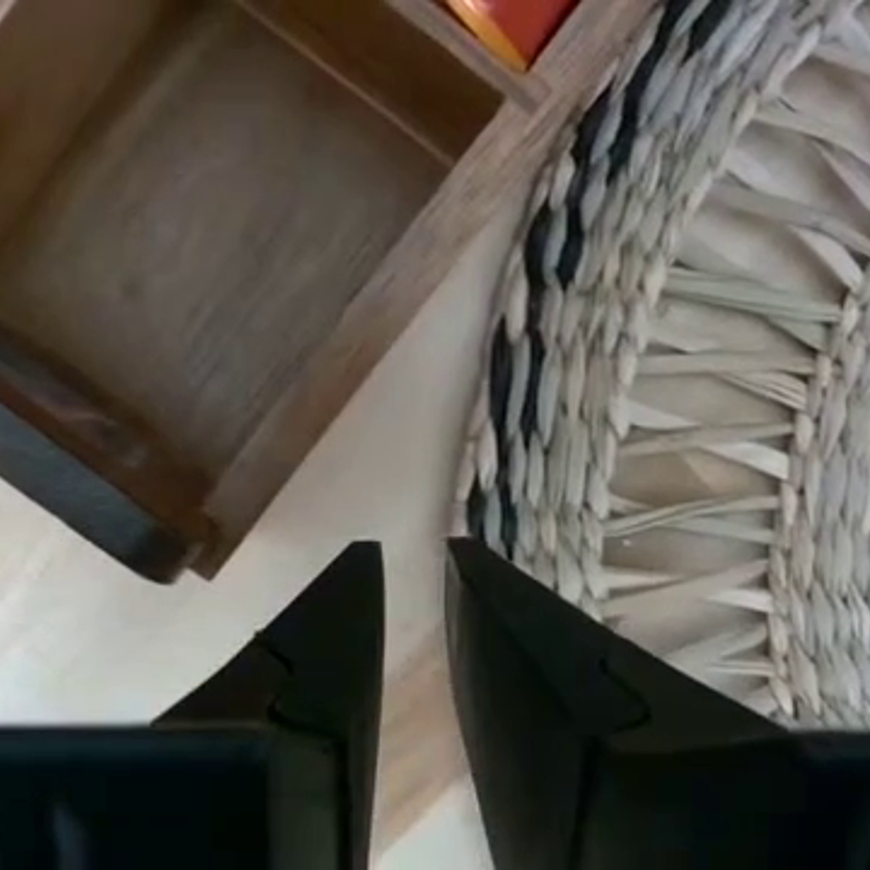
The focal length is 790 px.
| gripper advance to level with the brown wooden compartment tray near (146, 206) | 5.7 cm. |
| vertical TCP jog to the brown wooden compartment tray in wrist frame | 4.7 cm up. |
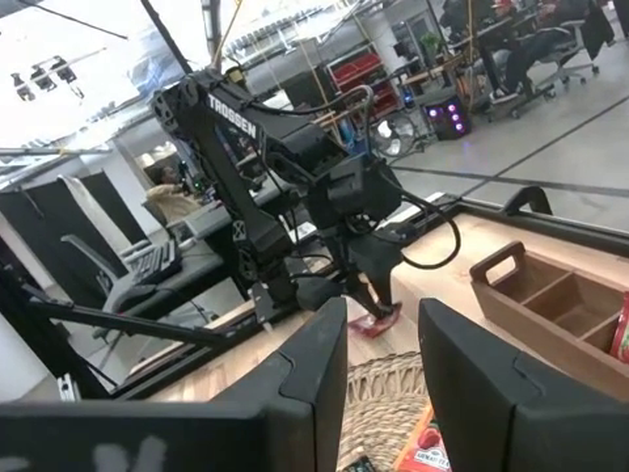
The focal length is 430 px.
| gripper advance to level with the wooden tray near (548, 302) | 27.0 cm. |
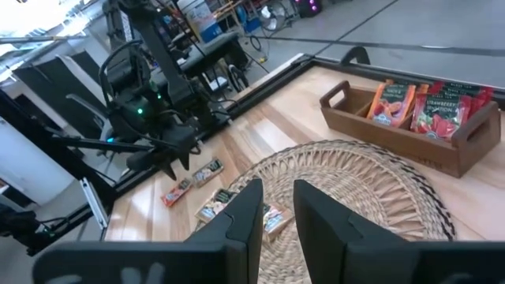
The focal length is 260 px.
| gripper advance to level with the wooden tray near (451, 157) | 17.4 cm. |
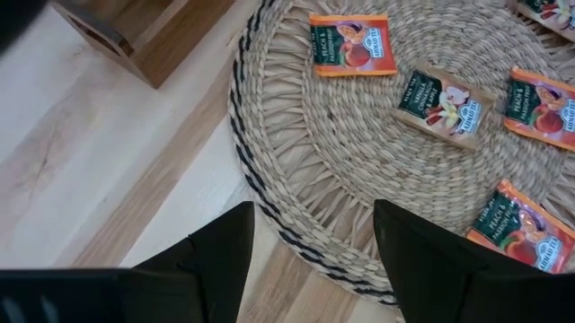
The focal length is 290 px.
| gripper advance to level with the orange tea sachet near (350, 37) | 19.3 cm. |
